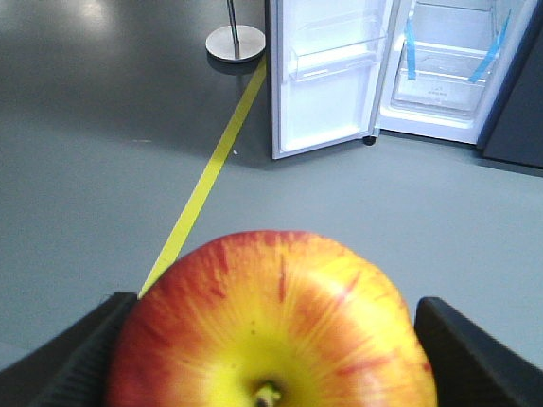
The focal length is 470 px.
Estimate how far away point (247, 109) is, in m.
1.858
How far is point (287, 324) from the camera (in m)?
0.094
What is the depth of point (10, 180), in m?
1.650
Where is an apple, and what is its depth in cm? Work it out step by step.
Position in the image: (271, 351)
Edge pixels: (118, 342), (418, 342)
Apparent size = 418 - 118 = 300 px
True size ~ 6.2 cm
Distance = focal length * true size / apparent size = 470 * 6.2 / 300 = 9.7 cm
